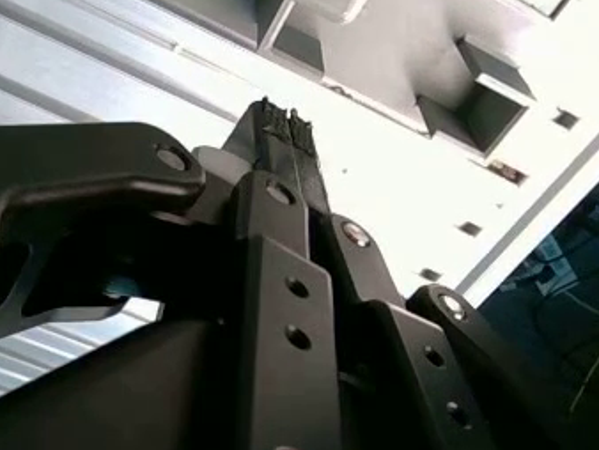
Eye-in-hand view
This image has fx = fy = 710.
Which is nearer to us in this shot, the spot at column 335, row 9 or the spot at column 31, row 114? Answer: spot at column 335, row 9
In this picture, how far from the camera is the spot at column 413, row 32? I need it in cm. Answer: 35.8
Estimate the real-world distance between the spot at column 222, row 158 and the spot at column 413, row 32. I need it in cm. Answer: 23.6
More than 24 cm between the camera and the spot at column 222, row 158? True or false? Answer: False.
